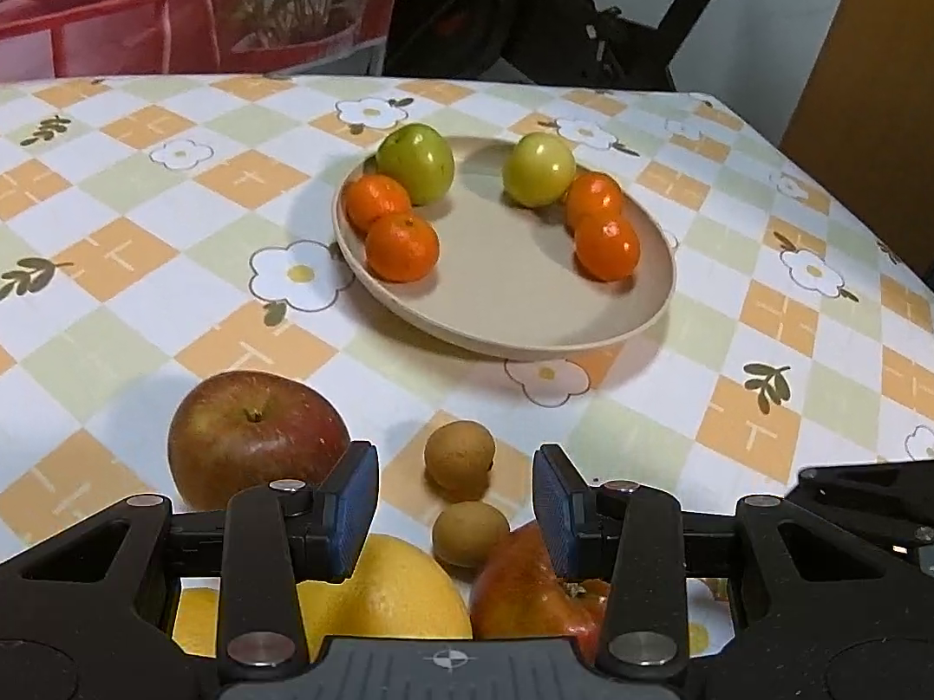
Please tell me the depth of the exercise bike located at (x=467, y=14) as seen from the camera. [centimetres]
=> 136.0 centimetres
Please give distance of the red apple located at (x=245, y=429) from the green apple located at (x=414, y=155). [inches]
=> 8.5 inches
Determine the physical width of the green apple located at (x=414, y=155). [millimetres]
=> 48 millimetres
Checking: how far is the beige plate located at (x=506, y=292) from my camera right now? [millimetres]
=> 350 millimetres
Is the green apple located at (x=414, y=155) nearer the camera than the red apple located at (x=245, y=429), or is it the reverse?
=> the red apple
